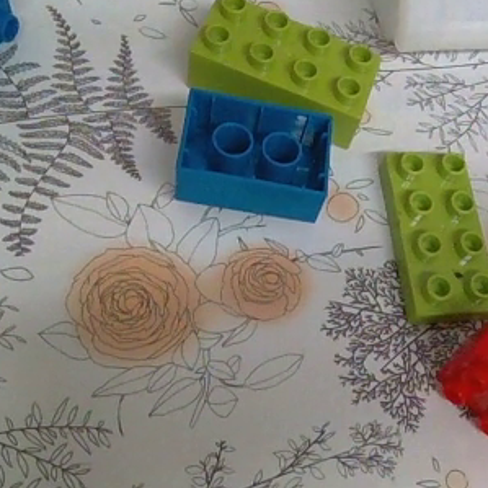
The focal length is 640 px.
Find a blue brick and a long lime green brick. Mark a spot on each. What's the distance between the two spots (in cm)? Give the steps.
Blue brick: pixel (253, 157), depth ≈ 21.3 cm
Long lime green brick: pixel (250, 51), depth ≈ 21.7 cm
Gap across the image ≈ 3.7 cm
Depth gap = 21.7 - 21.3 = 0.4 cm
Straight-line distance = √(gap across the image² + depth gap²) = √(3.7² + 0.4²) = 3.7 cm
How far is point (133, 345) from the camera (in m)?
0.195
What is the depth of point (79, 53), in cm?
22.7
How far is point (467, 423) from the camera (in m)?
0.212
